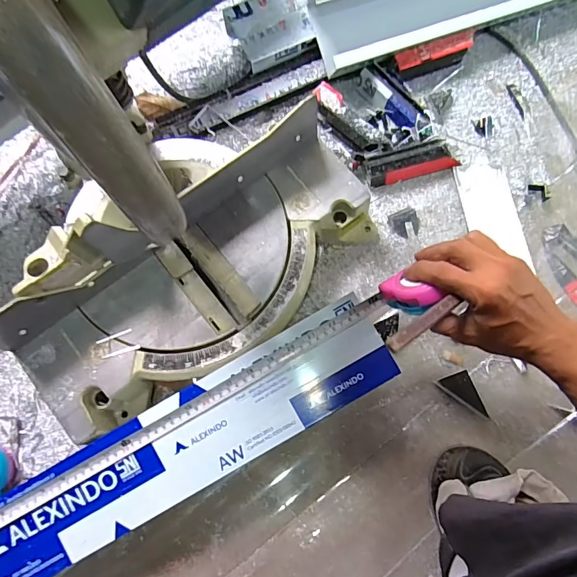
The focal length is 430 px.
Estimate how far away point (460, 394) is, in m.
0.55
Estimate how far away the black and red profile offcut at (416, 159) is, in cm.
62.2
